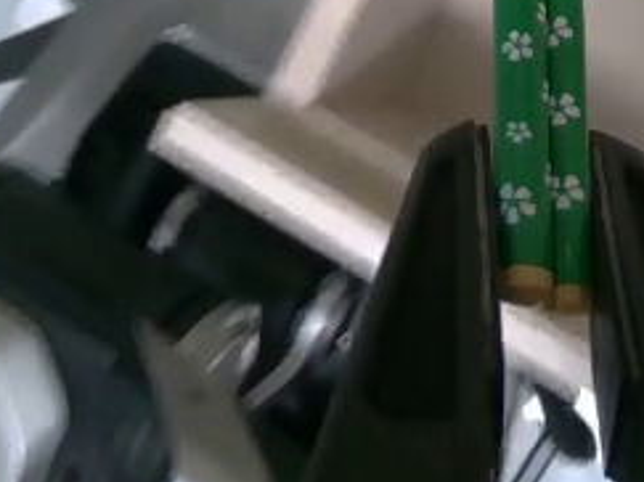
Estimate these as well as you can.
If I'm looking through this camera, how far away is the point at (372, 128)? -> It's 405 mm away.
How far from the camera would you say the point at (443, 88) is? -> It's about 486 mm away.
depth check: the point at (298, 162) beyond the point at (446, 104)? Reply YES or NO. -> NO.
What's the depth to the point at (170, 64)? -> I'd estimate 743 mm.
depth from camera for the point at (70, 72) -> Estimated at 749 mm.
